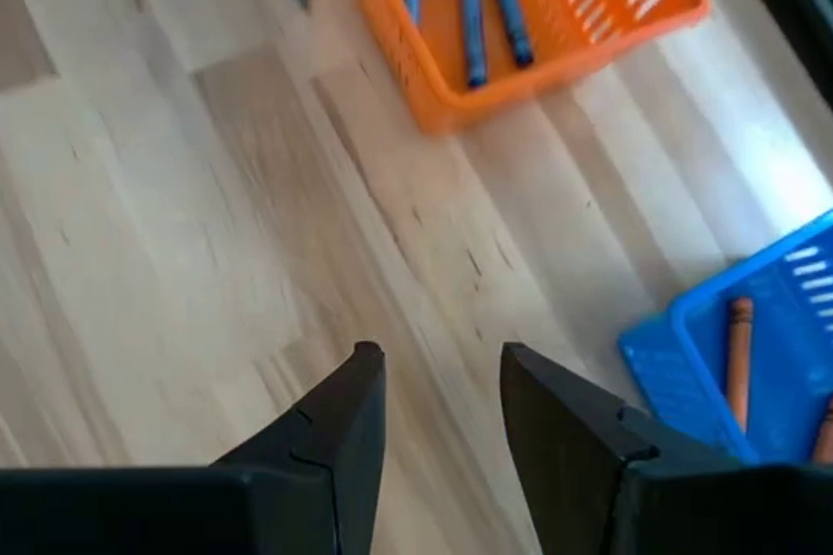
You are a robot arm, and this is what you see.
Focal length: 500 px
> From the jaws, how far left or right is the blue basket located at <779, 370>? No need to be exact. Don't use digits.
one hundred fifty-seven millimetres to the right
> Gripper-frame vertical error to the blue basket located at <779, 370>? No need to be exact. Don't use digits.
sixty-one millimetres down
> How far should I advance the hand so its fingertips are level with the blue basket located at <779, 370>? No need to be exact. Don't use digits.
ninety-six millimetres
